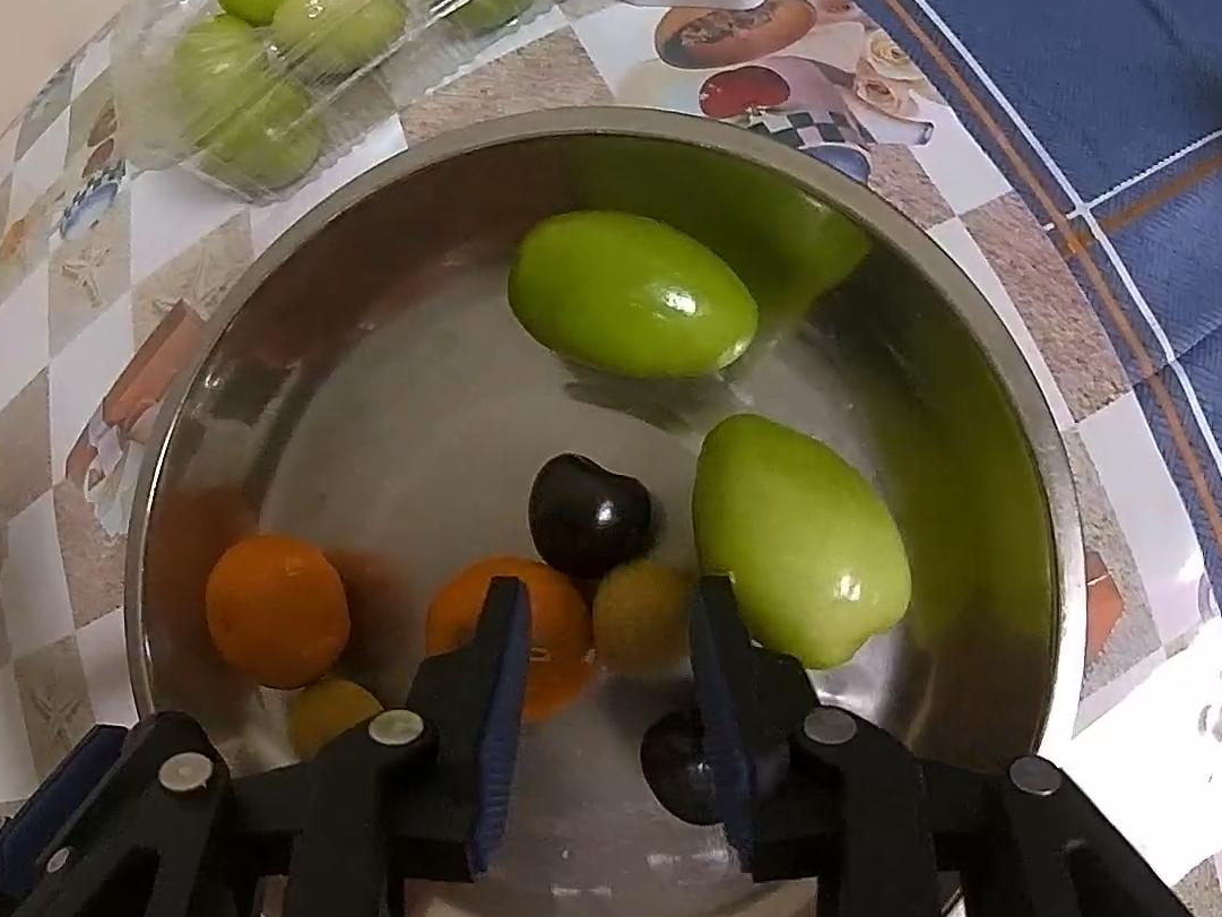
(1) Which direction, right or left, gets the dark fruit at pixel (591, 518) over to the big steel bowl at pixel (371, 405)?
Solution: left
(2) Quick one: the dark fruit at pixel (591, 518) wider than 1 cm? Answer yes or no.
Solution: yes
